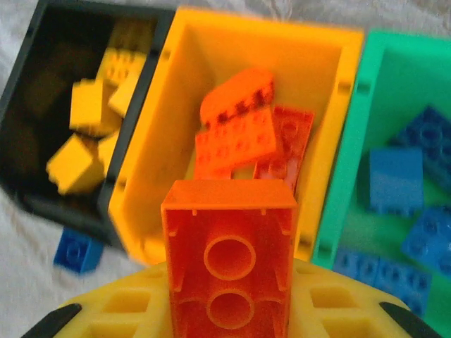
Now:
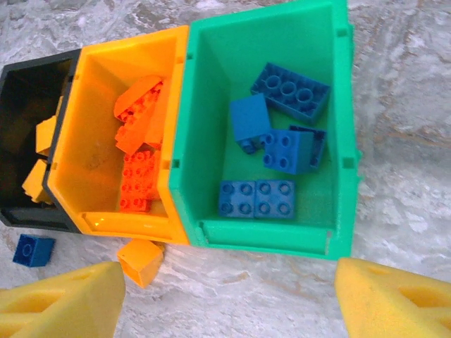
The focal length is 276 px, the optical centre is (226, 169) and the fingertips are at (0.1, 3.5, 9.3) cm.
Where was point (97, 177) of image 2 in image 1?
[163, 191]
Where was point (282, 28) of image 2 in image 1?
out of view
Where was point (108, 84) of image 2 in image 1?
[197, 65]
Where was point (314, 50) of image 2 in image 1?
out of view
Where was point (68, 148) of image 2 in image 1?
[142, 160]
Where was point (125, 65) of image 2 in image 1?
[234, 50]
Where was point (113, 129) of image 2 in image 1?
[190, 129]
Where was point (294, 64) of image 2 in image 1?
out of view
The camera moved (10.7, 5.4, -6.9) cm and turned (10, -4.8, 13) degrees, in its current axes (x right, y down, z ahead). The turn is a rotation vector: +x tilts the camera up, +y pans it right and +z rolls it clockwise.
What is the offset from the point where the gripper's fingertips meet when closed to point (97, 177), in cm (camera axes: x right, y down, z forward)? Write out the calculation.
Same point in image 1: (163, 191)
Lens distortion: small
With the camera's turn undone = (163, 191) rotated by (-10, 4.8, -13) degrees = (197, 251)
Disparity in x = 197 − 97 = 100 px
Pixels from centre = 197 − 226 = -29 px
Depth = (focal length × move right − pixels from centre × move ahead) ÷ disparity = (276 × 10.7 − (-29) × (-6.9)) ÷ 100 = (2953.2 − 200.1) ÷ 100 = 2753.1 ÷ 100 = 27.5 cm
Right of the camera = (x − centre x) × depth ÷ focal length = (97 − 226) × 27.5 ÷ 276 = -12.9 cm
Down from the camera = (y − centre y) × depth ÷ focal length = (177 − 169) × 27.5 ÷ 276 = 0.8 cm
Offset = (right, down, depth) − fingertips = (-12.9, 0.8, 27.5) − (0.1, 3.5, 9.3) = (-13.0, -2.7, 18.2) cm
Between the fingers? no
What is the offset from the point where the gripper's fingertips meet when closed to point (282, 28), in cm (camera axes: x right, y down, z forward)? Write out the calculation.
Same point in image 1: out of view, so can't triangulate
Depth by eye ≈ 20.9 cm
Right of the camera = (x − centre x) × depth ÷ focal length = (282 − 226) × 20.9 ÷ 276 = 4.2 cm
Down from the camera = (y − centre y) × depth ÷ focal length = (28 − 169) × 20.9 ÷ 276 = -10.7 cm
Offset = (right, down, depth) − fingertips = (4.2, -10.7, 20.9) − (0.1, 3.5, 9.3) = (4.1, -14.2, 11.6) cm
Between the fingers? no
